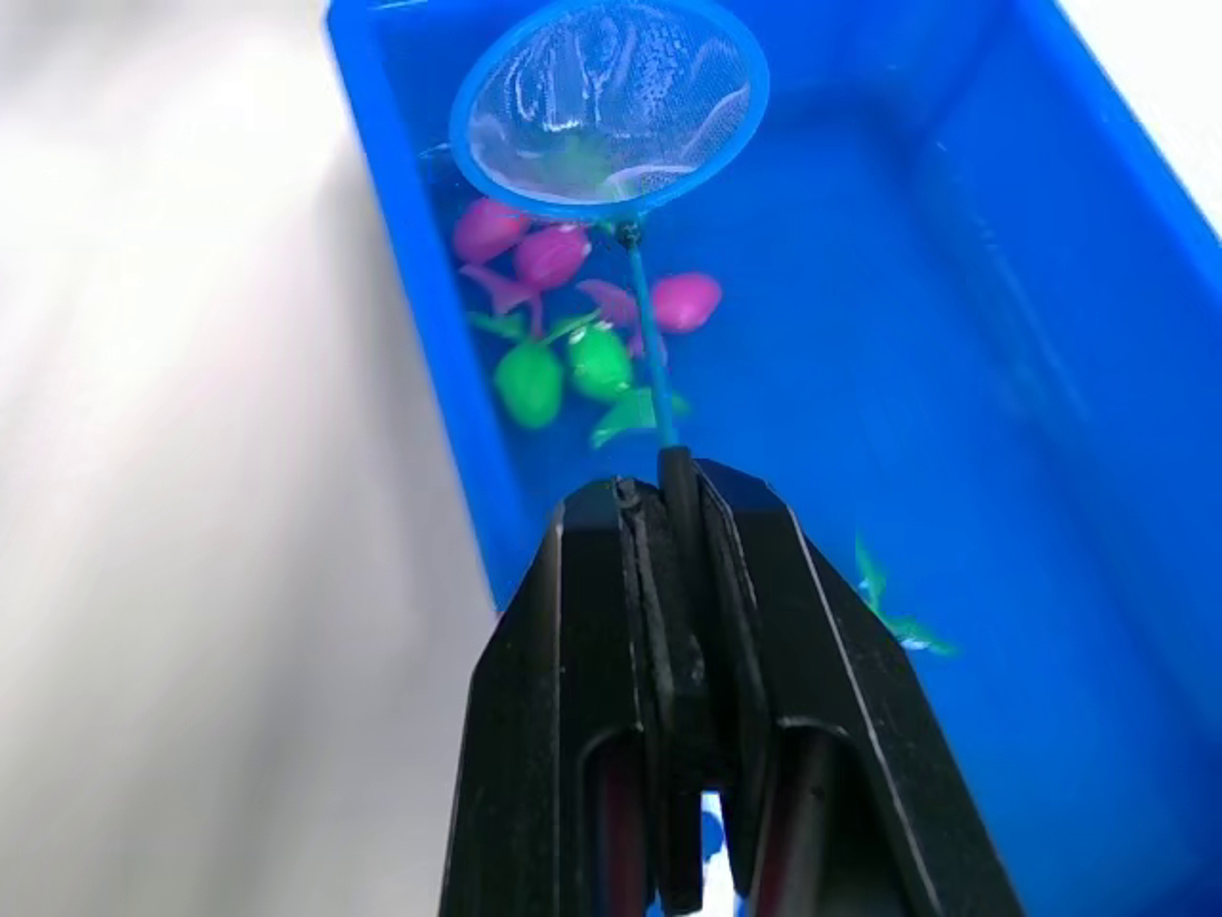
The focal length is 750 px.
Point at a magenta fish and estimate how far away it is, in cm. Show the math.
Location: (489, 228)
Opposite edges: (467, 211), (506, 250)
Size in the image = sqrt((506 - 467)**2 + (250 - 211)**2) = 55 px
Physical size ~ 1.6 cm
Depth = focal length * physical size / size in the image = 750 * 1.6 / 55 = 21.8 cm
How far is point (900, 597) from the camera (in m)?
0.199
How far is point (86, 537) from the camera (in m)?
0.209
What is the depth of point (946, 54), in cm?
21.9
